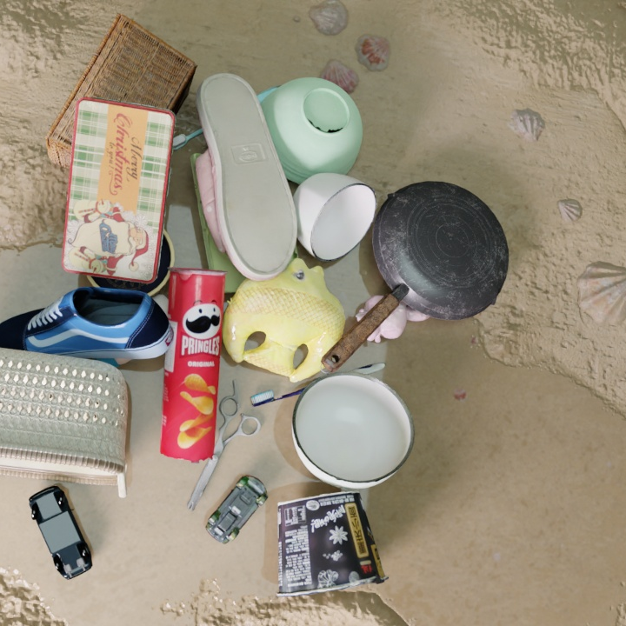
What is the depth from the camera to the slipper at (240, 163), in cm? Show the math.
Edge pixels: (227, 73), (268, 279)
Actual span across the view ≈ 26.5 cm
Span in pixels = sqrt((268 - 227)^2 + (279 - 73)^2) = 210 px
Focal length ≈ 800 px
Distance from the camera = focal length * actual span / span in pixels = 800 * 26.5 / 210 = 101.0 cm
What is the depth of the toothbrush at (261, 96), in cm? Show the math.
Edge pixels: (172, 147), (276, 85)
Actual span across the view ≈ 16.4 cm
Span in pixels = sqrt((276 - 172)^2 + (147 - 85)^2) = 121 px
Distance from the camera = focal length * actual span / span in pixels = 800 * 16.4 / 121 = 108.4 cm
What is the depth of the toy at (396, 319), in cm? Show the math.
Edge pixels: (355, 316), (429, 316)
Actual span across the view ≈ 10.0 cm
Span in pixels = 429 - 355 = 74 px
Distance from the camera = focal length * actual span / span in pixels = 800 * 10.0 / 74 = 108.1 cm
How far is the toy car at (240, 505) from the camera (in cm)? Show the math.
Edge pixels: (260, 480), (213, 538)
Actual span across the view ≈ 9.4 cm
Span in pixels = sqrt((260 - 213)^2 + (538 - 480)^2) = 75 px
Distance from the camera = focal length * actual span / span in pixels = 800 * 9.4 / 75 = 100.3 cm
